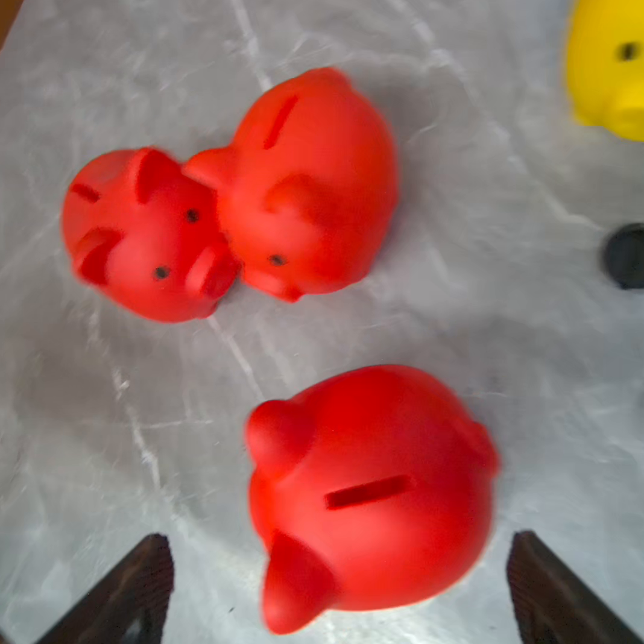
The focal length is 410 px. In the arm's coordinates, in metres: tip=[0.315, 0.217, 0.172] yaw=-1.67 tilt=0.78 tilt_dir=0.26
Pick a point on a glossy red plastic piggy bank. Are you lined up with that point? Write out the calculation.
Glossy red plastic piggy bank: pixel (367, 460)
Going straight down, the gripper lands at: (396, 514)
Gap right in the picture ≈ -0.011 m
Gap up in the picture ≈ 0.017 m
Picture right, in the arm's axes = (cos(yaw), sin(yaw)) = (cos(-1.67), sin(-1.67)) = (-0.099, -0.995)
Picture up, in the arm's axes = (-sin(yaw), cos(yaw)) = (0.995, -0.099)
Move = gap right * picture right + gap up * picture up = -0.011 * (-0.099, -0.995) + 0.017 * (0.995, -0.099) = (0.018, 0.009) m
Goal = tip + move = (0.315, 0.217) + (0.018, 0.009) = (0.333, 0.226) m
Length of the move = sqrt(0.018^2 + 0.009^2) = 0.02012 m
Lined up (within 0.02 m)? 0.02012 >= 0.02, so no
